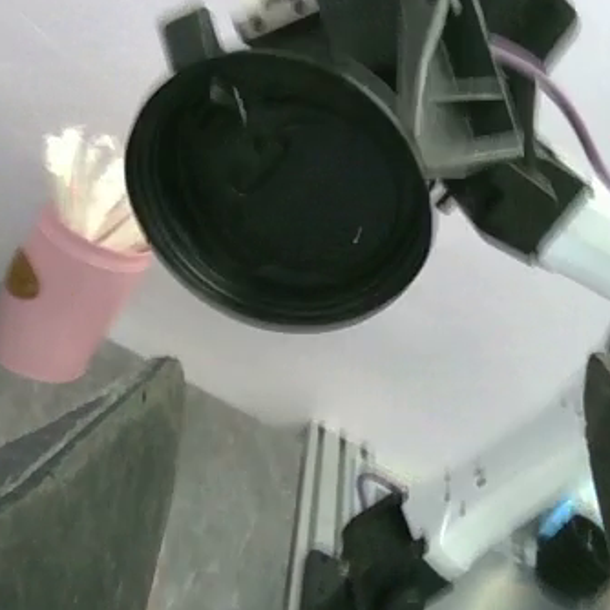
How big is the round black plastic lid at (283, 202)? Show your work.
Real span ≈ 8.7 cm
Edges: (211, 59), (344, 323)
Apparent span = √((344 − 211)² + (323 − 59)²) = 296 px
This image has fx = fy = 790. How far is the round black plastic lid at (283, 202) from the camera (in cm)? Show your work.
Depth = focal length × real span ÷ apparent span = 790 × 8.7 ÷ 296 = 23.2 cm
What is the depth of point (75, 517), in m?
0.096
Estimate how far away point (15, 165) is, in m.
0.812
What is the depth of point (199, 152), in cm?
23.8
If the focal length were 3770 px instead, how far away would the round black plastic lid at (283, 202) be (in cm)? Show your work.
Depth = focal length × real span ÷ apparent span = 3770 × 8.7 ÷ 296 = 110.8 cm
